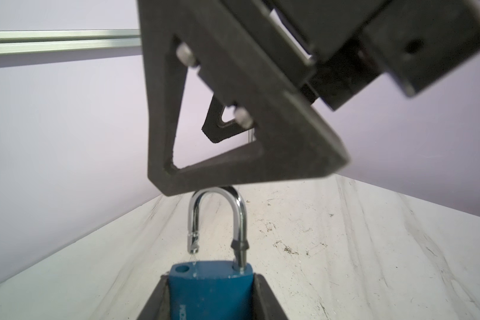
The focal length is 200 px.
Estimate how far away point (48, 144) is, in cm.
41.6
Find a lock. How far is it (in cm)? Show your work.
Pixel: (209, 285)
Endpoints: (170, 270), (252, 270)
Size in pixels = 252 - 170 = 82 px
True size: about 3.7 cm
Depth = focal length * true size / size in pixels = 200 * 3.7 / 82 = 9.0 cm
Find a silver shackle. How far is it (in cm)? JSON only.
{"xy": [240, 245], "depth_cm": 8.9}
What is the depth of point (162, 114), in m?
0.072
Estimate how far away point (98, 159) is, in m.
0.489
